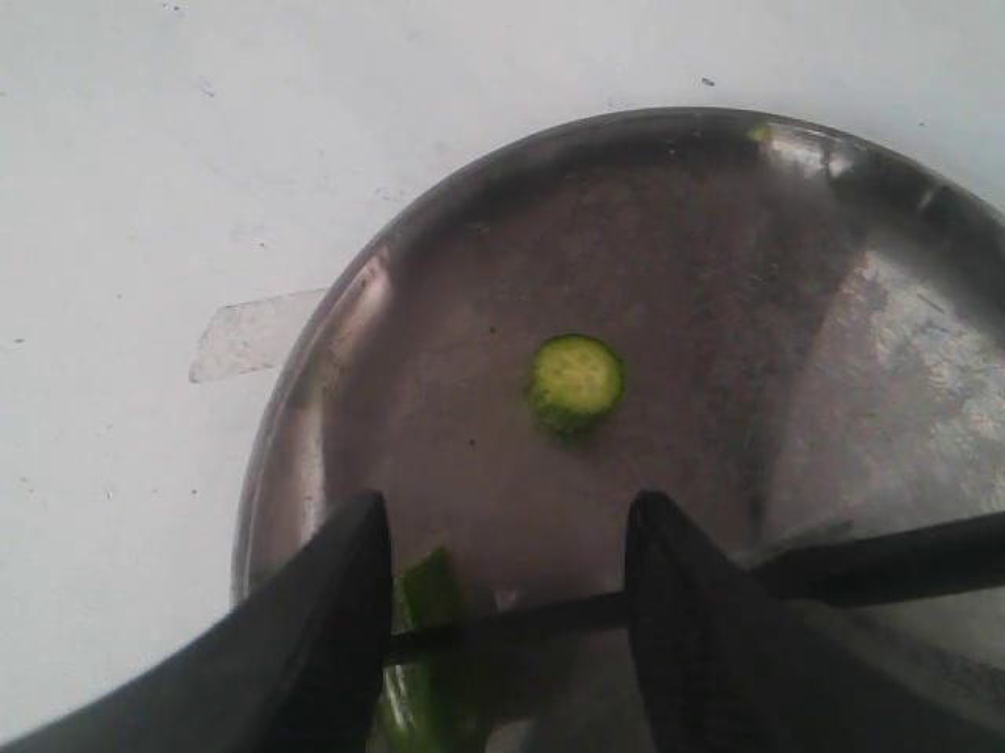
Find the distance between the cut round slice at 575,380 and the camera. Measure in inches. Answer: 7.8
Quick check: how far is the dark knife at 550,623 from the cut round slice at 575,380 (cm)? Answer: 6.0
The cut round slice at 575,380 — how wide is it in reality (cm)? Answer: 2.7
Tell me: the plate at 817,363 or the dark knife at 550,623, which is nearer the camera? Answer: dark knife
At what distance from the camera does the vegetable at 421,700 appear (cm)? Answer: 17.6
